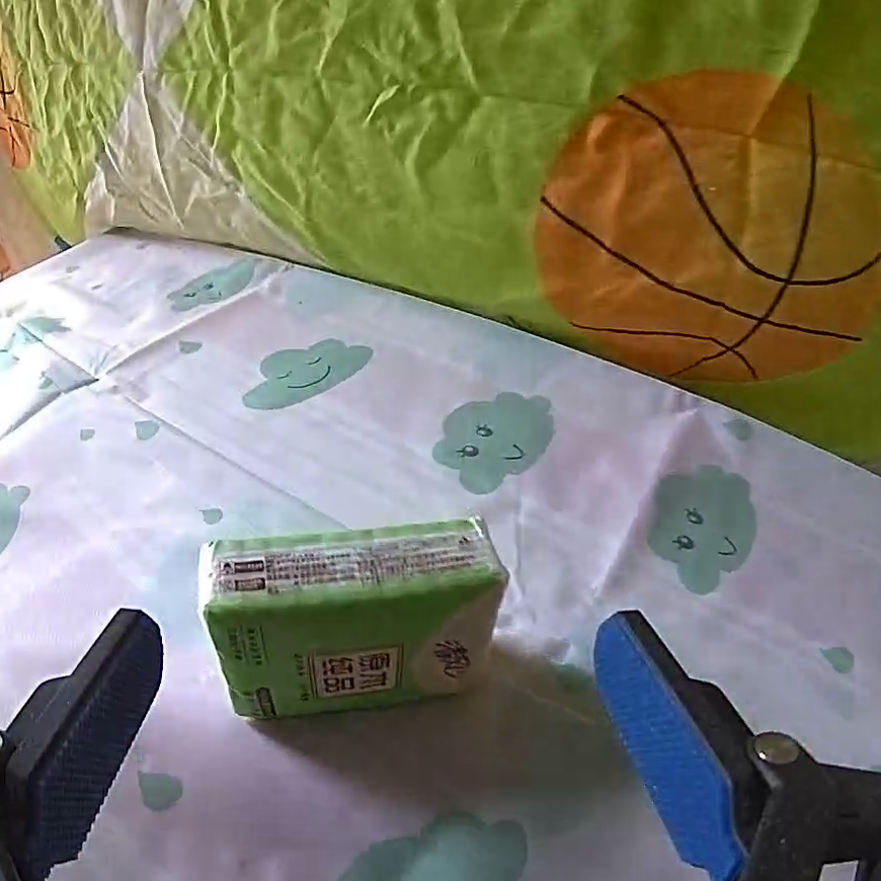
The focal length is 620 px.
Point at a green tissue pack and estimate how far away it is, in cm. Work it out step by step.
Pixel: (354, 622)
Opposite edges: (207, 633), (499, 607)
Span in pixels = √((499 - 207)² + (633 - 607)²) = 293 px
Actual span ≈ 6.6 cm
Depth = focal length × actual span / span in pixels = 620 × 6.6 / 293 = 14.0 cm
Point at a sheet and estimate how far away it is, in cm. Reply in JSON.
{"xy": [471, 764], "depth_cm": 14.8}
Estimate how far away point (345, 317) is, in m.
0.333
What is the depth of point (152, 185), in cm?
37.8
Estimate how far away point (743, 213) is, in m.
0.187
